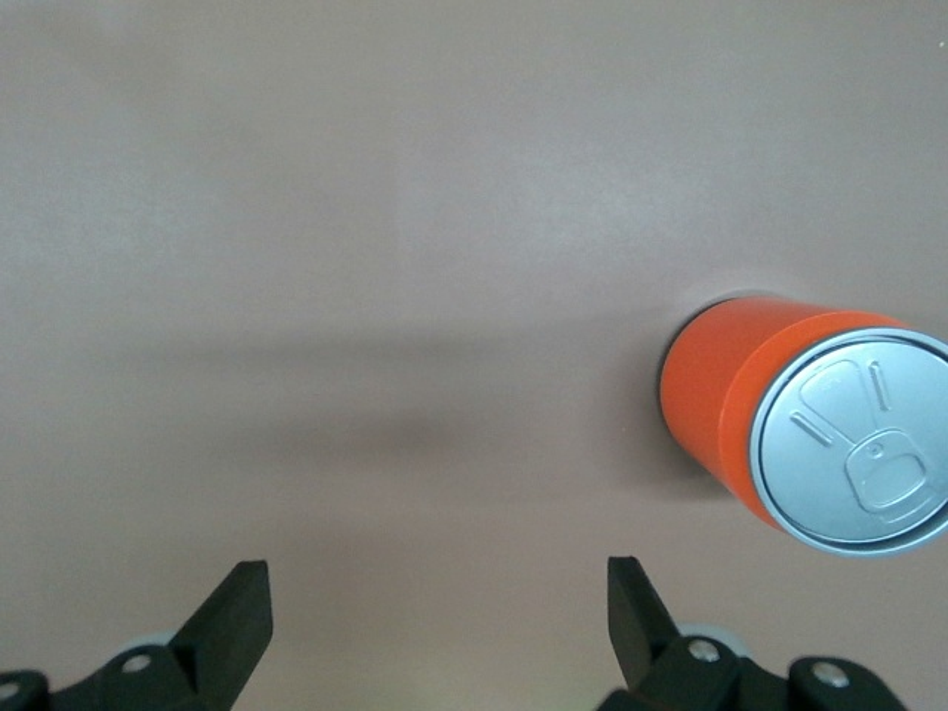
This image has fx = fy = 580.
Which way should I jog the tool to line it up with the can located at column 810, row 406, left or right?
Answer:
right
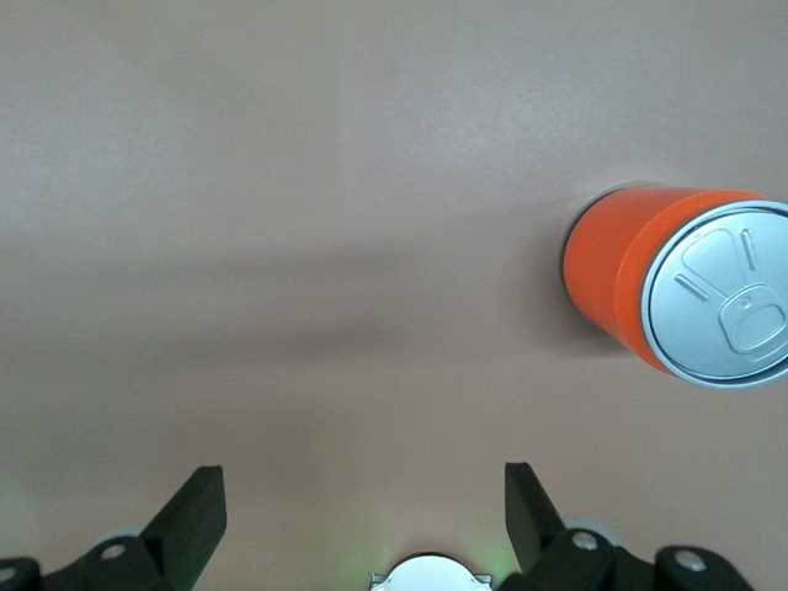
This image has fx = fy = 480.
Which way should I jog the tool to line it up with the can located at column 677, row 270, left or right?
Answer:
right
